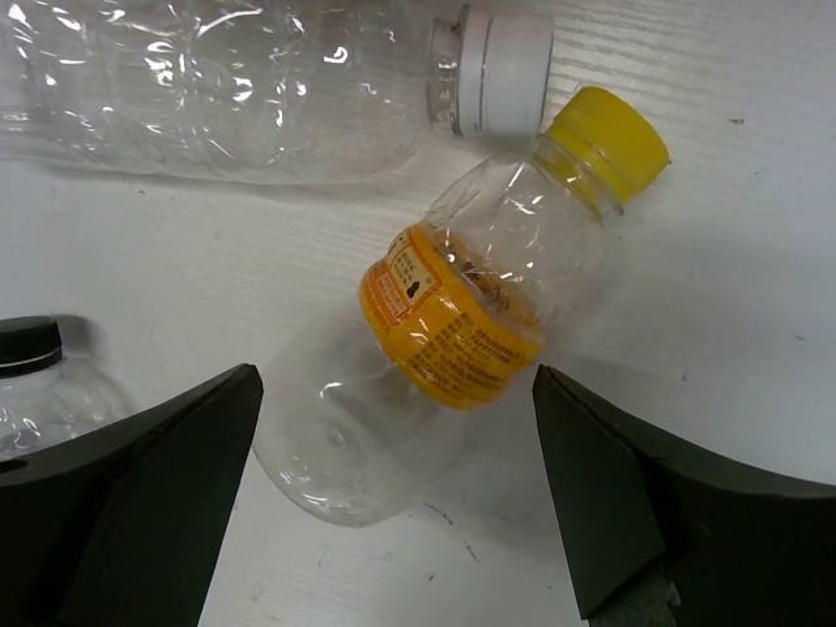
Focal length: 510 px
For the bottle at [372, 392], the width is 5.0 cm.
